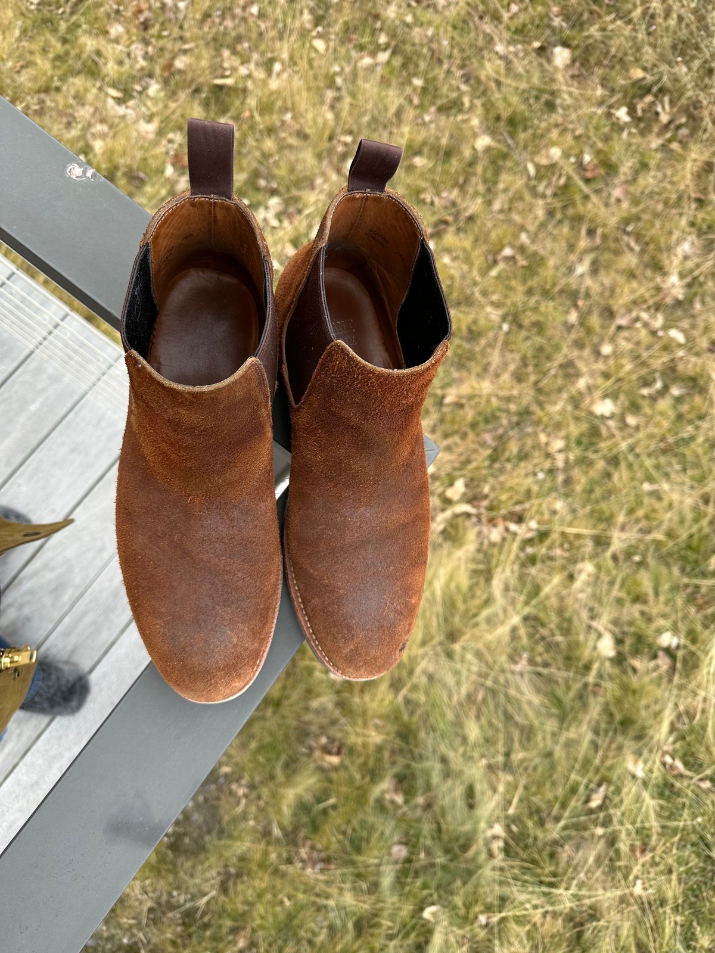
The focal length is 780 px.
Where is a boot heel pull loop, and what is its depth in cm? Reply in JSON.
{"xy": [211, 157], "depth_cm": 42.7}
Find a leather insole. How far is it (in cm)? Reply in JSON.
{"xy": [206, 322], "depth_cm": 50.7}
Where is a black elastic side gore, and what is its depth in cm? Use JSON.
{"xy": [308, 331], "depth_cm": 46.4}
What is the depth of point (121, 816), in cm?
48.9
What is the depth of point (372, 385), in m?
0.426
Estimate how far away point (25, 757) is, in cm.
56.4
